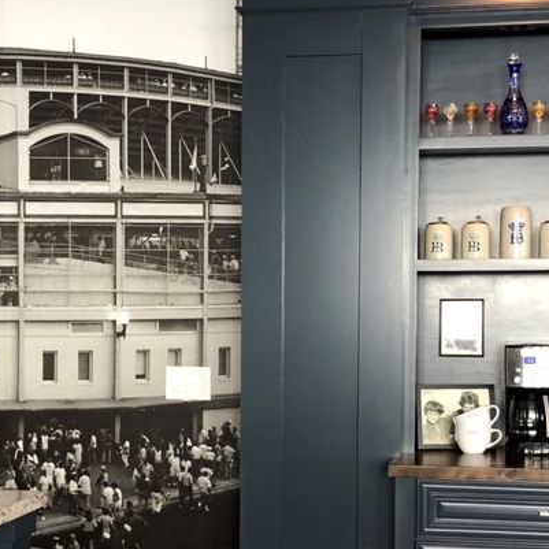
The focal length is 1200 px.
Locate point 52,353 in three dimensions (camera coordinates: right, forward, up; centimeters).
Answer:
(-87, 469, -31)

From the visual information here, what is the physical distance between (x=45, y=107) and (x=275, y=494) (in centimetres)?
180

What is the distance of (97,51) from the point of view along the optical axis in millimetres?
4715

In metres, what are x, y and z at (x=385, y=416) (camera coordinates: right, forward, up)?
(0.38, 4.06, -0.48)

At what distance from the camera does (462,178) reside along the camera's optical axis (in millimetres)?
4475

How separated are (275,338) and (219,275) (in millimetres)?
547

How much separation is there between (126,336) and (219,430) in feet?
1.69

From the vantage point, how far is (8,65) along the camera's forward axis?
15.7 feet

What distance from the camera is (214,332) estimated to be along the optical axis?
459cm

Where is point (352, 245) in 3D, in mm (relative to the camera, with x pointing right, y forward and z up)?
(264, 4104, 96)

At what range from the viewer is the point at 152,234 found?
15.3 feet

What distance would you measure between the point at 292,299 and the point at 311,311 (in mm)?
79

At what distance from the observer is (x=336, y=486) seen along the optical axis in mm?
4074

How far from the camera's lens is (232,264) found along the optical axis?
4582 millimetres

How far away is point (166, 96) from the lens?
4.66m

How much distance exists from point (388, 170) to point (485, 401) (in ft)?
3.06

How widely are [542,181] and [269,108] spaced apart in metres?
1.05

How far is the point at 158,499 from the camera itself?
15.1 ft
